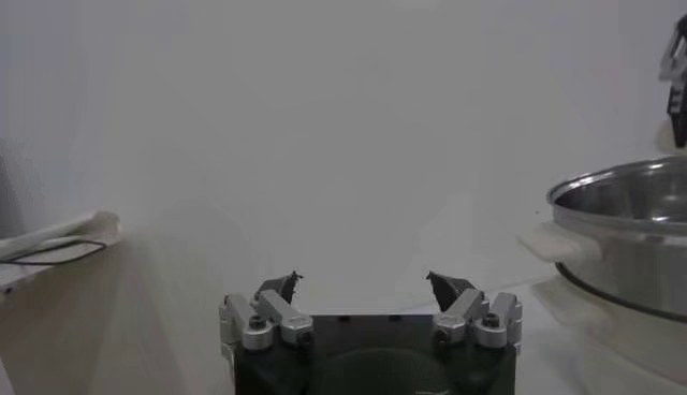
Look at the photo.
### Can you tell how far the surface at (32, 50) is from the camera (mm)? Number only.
585

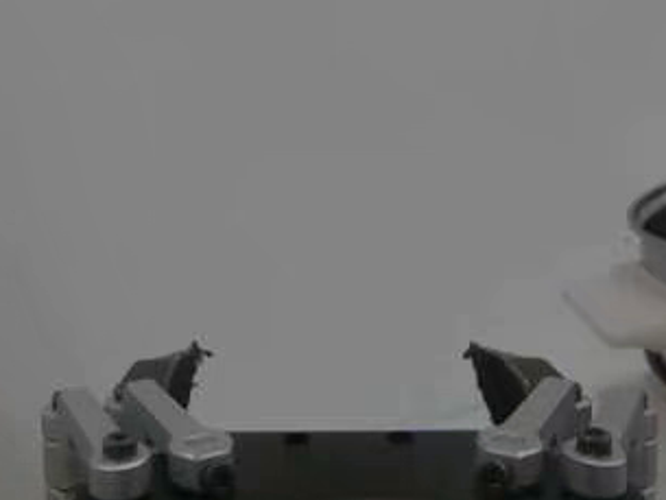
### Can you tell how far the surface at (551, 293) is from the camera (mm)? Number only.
681

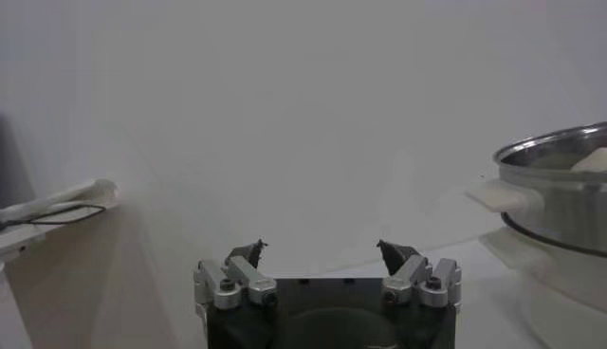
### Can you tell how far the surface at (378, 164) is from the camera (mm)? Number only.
643

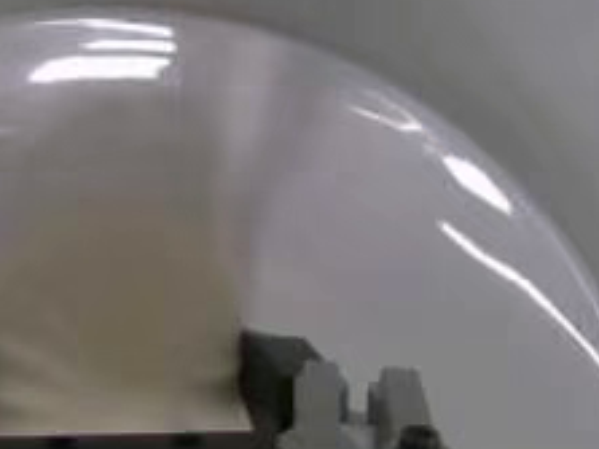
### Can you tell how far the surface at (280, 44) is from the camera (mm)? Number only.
241

